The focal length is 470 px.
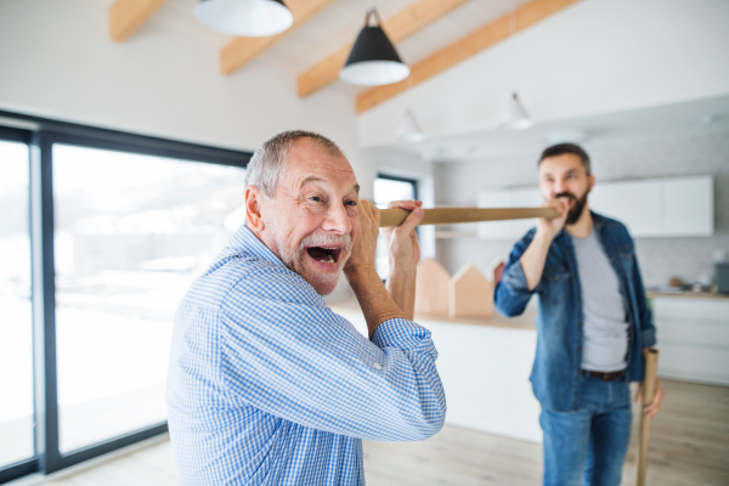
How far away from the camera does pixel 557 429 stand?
4.98ft

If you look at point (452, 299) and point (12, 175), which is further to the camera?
point (452, 299)

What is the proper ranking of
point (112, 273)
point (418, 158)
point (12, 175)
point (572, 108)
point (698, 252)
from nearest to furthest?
point (12, 175)
point (112, 273)
point (572, 108)
point (698, 252)
point (418, 158)

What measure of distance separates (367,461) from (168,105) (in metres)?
2.60

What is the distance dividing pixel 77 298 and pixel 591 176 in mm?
2869

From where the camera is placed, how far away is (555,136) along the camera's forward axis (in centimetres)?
448

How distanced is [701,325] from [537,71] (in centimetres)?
268

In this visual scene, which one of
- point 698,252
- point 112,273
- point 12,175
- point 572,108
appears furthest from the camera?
point 698,252

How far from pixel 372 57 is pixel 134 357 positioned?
251cm

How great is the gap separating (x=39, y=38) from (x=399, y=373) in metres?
2.76

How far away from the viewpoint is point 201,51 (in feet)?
10.8

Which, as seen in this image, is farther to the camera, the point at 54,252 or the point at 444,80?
the point at 444,80

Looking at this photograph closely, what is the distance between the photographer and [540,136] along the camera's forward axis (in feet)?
15.2

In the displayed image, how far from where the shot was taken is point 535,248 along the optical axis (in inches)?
61.8

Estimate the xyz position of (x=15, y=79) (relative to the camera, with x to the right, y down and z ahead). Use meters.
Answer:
(-1.74, -0.81, 2.35)

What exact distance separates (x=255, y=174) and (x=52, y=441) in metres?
2.78

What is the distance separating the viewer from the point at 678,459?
2.79 metres

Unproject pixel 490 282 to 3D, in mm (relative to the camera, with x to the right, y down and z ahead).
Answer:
(869, 273, 3254)

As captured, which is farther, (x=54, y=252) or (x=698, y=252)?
(x=698, y=252)

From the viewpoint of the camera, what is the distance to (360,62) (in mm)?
2332

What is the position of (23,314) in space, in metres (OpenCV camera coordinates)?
(-1.93, 0.40, 2.66)

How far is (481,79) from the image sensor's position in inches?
159

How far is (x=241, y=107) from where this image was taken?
3.60 metres
